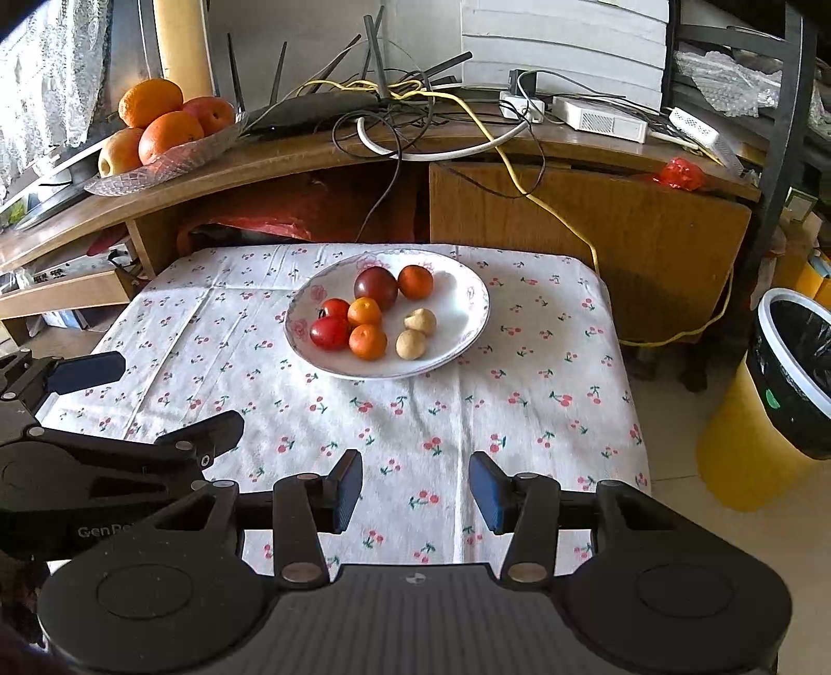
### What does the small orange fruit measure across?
Approx. 3.4 cm

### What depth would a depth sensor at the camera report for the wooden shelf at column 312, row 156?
Approx. 35.0 cm

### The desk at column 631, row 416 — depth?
Approx. 26.9 cm

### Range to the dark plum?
Approx. 34.6 cm

